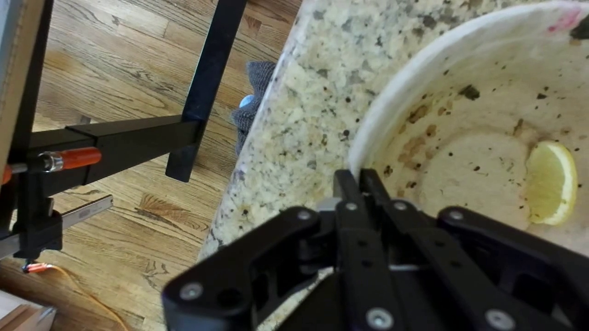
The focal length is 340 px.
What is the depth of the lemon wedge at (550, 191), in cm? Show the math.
True size ≈ 5.4 cm
Endpoints: (549, 224), (553, 140)
Size in pixels = √((553 − 549)² + (224 − 140)²) = 84 px
Depth = focal length × true size / size in pixels = 340 × 5.4 / 84 = 21.9 cm
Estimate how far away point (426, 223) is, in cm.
11.8
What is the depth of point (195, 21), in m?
1.114
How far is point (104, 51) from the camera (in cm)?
113.8
